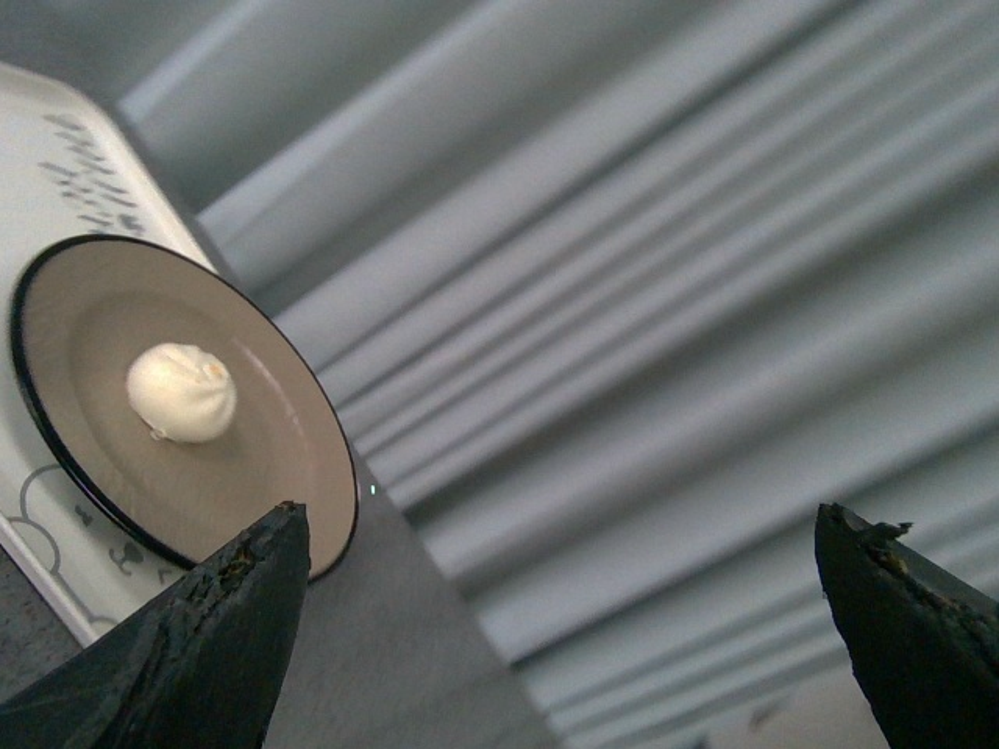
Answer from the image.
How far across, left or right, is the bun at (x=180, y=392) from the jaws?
Left by 173 mm

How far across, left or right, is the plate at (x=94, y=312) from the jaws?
Left by 217 mm

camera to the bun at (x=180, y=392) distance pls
Around 317 mm

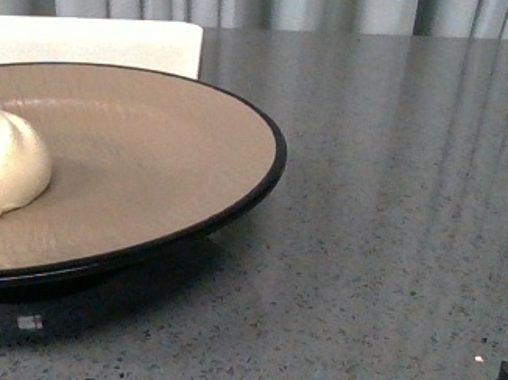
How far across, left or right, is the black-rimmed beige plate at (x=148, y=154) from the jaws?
Left by 25 mm

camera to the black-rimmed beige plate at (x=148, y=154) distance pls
Around 306 mm

